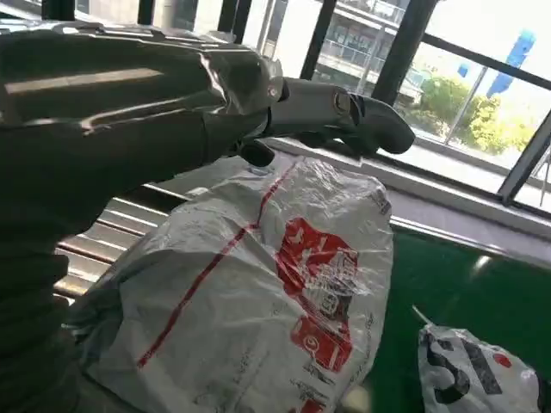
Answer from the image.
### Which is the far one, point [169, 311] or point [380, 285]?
point [380, 285]

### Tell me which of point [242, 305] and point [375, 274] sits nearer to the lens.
point [242, 305]

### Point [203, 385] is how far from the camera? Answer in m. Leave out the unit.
0.190

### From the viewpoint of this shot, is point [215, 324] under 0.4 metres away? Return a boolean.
true

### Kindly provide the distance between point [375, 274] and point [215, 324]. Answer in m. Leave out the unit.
0.140

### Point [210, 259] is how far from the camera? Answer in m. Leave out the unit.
0.225

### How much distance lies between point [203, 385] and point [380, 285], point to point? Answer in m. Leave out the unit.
0.150

